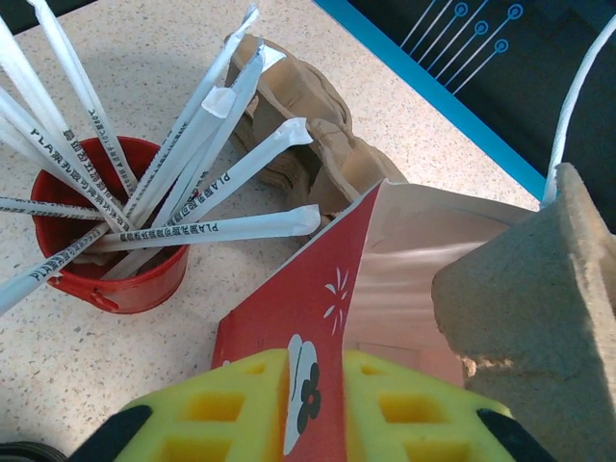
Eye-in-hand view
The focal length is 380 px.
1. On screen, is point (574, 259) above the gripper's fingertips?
Yes.
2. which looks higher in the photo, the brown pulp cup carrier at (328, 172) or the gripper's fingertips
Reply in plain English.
In the photo, the brown pulp cup carrier at (328, 172) appears higher than the gripper's fingertips.
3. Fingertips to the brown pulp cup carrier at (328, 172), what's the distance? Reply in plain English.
The brown pulp cup carrier at (328, 172) sits 7.2 in from the gripper's fingertips.
